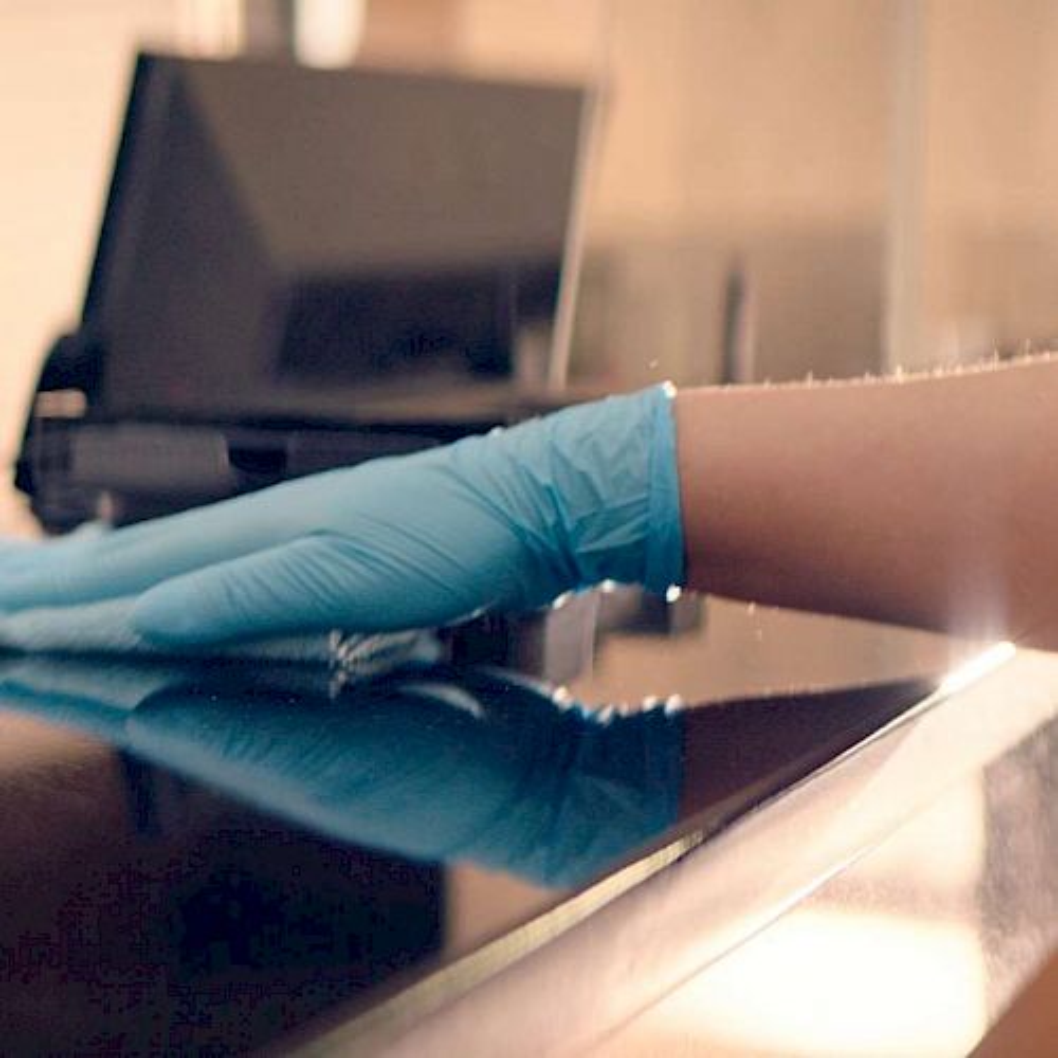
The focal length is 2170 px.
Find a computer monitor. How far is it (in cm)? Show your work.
Location: (324, 238)
Edge pixels: (87, 293), (574, 183)
Span in the image = √((574 - 87)² + (293 - 183)²) = 499 px
Actual span ≈ 33.0 cm
Depth = focal length × actual span / span in the image = 2170 × 33.0 / 499 = 143.5 cm
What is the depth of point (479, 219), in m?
1.482
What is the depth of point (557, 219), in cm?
150.4
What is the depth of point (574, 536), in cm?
96.5
